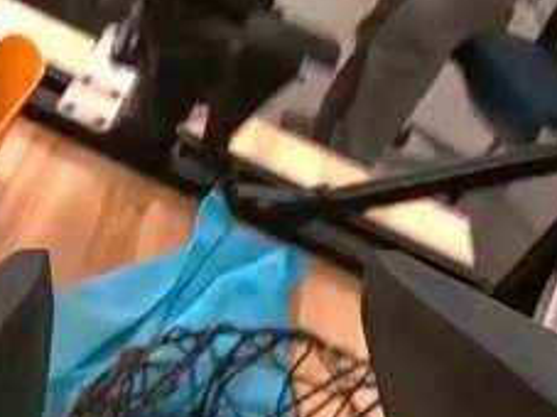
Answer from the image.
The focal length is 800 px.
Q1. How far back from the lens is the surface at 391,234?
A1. Approx. 786mm

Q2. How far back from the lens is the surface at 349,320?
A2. Approx. 695mm

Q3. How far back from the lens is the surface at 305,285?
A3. Approx. 700mm

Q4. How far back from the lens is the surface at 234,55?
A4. Approx. 500mm

